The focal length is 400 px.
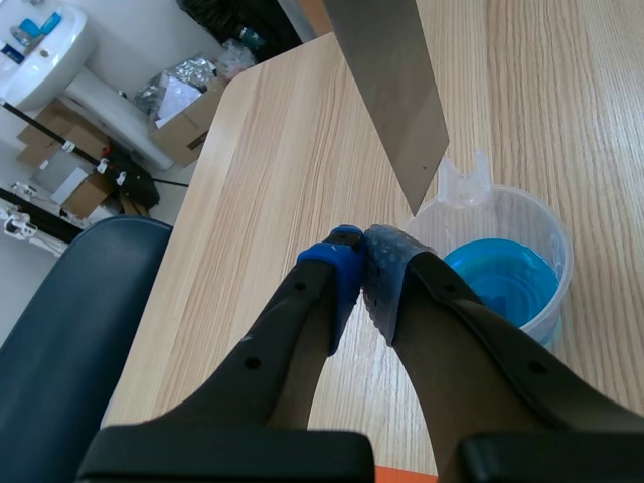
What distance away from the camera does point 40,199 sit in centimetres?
164.0

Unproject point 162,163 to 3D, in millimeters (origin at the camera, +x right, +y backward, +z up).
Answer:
(-904, -2188, 474)

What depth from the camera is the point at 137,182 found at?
1.905 meters

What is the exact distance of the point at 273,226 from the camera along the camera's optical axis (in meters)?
0.430

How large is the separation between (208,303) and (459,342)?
1.250ft

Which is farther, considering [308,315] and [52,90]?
[52,90]

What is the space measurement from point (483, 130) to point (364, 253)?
279 mm

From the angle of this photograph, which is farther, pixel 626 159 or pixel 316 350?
pixel 626 159

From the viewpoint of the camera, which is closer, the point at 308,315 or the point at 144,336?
the point at 308,315

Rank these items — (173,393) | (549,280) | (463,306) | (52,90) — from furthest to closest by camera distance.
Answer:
(52,90) → (173,393) → (549,280) → (463,306)

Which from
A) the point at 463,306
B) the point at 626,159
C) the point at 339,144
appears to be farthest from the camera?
the point at 339,144

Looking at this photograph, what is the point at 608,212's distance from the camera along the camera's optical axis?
0.265m

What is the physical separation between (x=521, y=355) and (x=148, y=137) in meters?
2.339

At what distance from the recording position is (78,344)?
487 millimetres

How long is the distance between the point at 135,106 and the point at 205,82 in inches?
17.37

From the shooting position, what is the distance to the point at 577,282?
0.836 ft

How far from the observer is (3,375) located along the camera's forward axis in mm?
453

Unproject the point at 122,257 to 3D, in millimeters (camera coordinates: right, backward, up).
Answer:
(-263, -510, -11)

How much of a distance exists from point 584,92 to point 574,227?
0.126 metres

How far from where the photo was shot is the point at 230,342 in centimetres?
38.2

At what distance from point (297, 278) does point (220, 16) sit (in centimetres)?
239.2

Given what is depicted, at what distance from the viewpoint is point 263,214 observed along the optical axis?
447mm

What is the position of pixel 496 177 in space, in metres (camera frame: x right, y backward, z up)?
(0.139, -0.319, 0.058)
